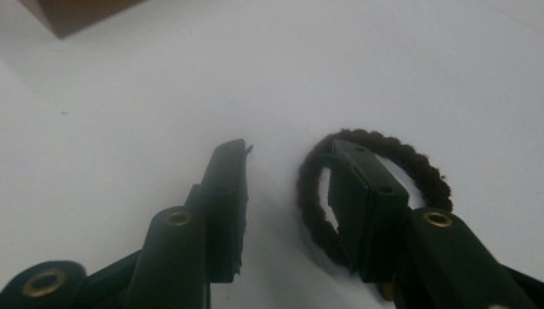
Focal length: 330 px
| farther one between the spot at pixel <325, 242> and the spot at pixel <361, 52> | The spot at pixel <361, 52>. |
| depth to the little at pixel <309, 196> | 13.3 cm. |
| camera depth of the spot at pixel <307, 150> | 14.4 cm. |
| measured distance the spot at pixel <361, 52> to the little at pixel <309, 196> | 9.4 cm. |
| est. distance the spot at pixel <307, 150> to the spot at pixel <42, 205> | 10.6 cm. |
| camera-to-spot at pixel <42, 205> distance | 11.6 cm. |
